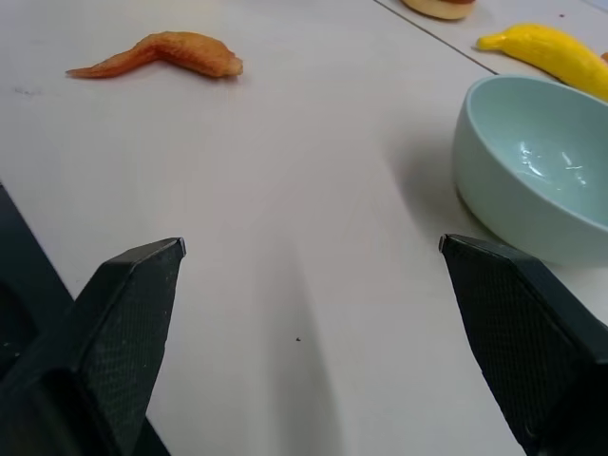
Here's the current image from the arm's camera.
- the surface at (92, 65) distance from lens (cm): 25.4
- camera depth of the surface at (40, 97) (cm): 22.4
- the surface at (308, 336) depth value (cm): 16.9
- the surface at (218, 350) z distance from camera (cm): 15.7
